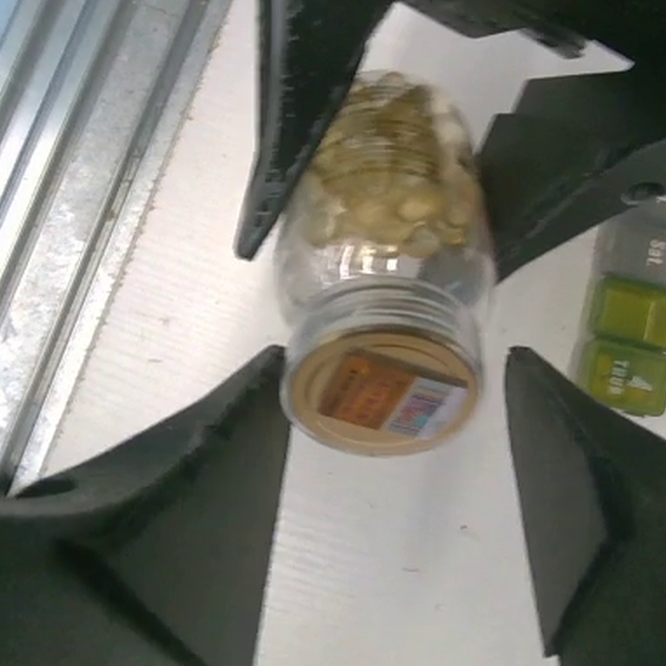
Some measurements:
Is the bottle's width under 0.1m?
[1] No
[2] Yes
2
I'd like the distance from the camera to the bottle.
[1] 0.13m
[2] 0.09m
1
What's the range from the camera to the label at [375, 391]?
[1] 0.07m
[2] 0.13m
2
